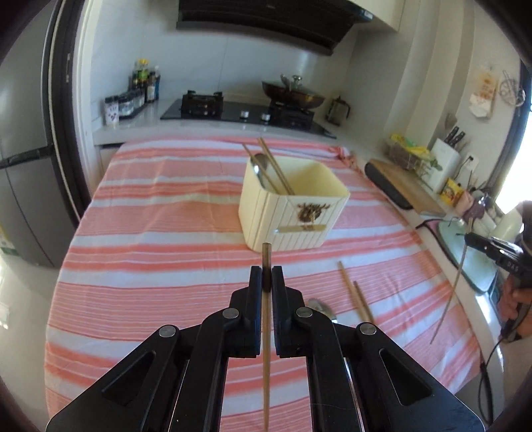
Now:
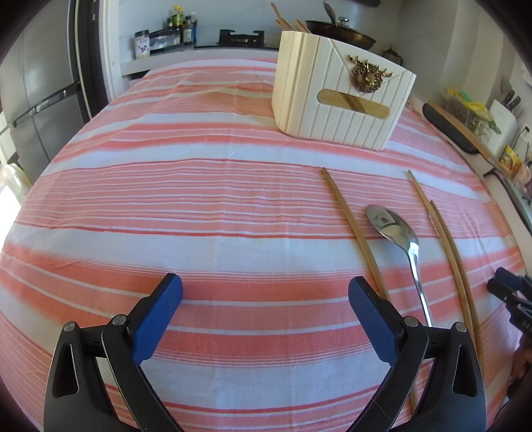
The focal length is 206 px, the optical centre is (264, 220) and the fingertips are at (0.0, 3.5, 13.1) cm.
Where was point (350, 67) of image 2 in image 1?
[298, 210]
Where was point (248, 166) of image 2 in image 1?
[235, 287]
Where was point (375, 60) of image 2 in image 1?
[317, 201]
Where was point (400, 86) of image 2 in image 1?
[335, 210]
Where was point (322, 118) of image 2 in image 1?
[278, 240]
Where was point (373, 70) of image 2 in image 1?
[315, 209]
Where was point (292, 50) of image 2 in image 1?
[258, 201]
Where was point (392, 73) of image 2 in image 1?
[329, 205]
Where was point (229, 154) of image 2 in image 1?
[221, 279]
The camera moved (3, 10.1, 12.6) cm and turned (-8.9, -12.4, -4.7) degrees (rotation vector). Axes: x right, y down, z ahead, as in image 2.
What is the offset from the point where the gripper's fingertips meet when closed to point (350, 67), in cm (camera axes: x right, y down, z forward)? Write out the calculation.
In image 1: (298, 210)
Lens distortion: too large to triangulate
Depth by eye ≈ 15.0 cm
Right of the camera ≈ 8.6 cm
Down from the camera ≈ -15.3 cm
From the fingertips = (right, down, depth) - fingertips = (8.6, -15.3, 15.0) - (0.0, 3.5, 13.1) = (8.6, -18.8, 1.9) cm
Would the fingertips close on that exact spot? no
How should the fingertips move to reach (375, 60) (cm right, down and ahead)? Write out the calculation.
In image 1: (317, 201)
Lens distortion: too large to triangulate
Depth by eye ≈ 13.9 cm
Right of the camera ≈ 11.4 cm
Down from the camera ≈ -16.3 cm
From the fingertips = (right, down, depth) - fingertips = (11.4, -16.3, 13.9) - (0.0, 3.5, 13.1) = (11.4, -19.8, 0.8) cm
Would the fingertips close on that exact spot? no
